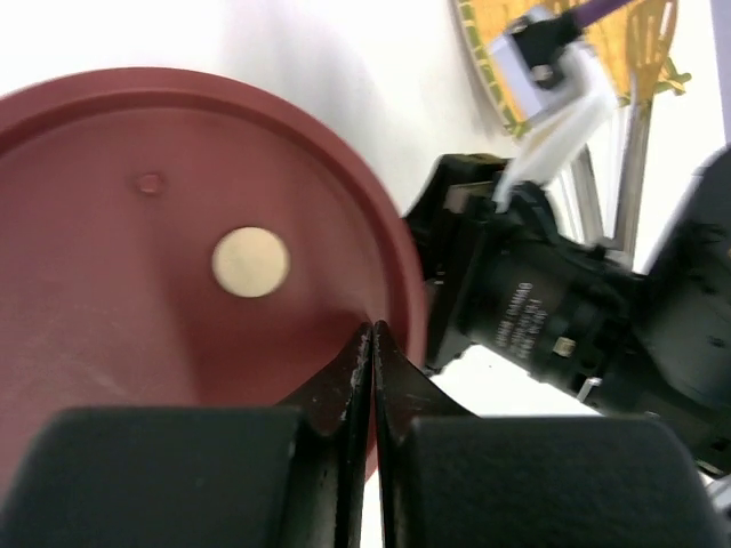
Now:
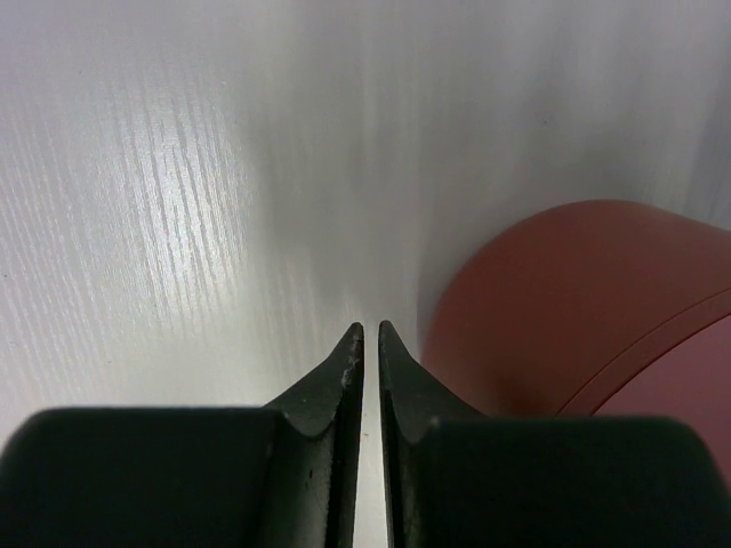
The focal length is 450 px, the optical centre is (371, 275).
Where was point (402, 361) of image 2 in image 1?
on the gripper
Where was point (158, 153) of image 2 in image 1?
out of view
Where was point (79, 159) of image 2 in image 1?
out of view
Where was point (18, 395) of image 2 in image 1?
out of view
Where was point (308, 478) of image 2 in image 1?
on the gripper
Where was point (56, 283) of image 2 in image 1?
out of view
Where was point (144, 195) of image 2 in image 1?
out of view
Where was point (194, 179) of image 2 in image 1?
out of view
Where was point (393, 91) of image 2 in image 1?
out of view
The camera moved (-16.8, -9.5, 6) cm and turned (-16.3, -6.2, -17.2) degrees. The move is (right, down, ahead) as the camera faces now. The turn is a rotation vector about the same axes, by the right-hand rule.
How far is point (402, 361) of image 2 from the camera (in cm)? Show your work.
Match in image 1: it moves with the camera, so can't triangulate
Estimated depth: about 10.6 cm
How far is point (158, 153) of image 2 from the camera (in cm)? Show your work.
Match in image 1: out of view, so can't triangulate
Estimated depth: about 14.8 cm
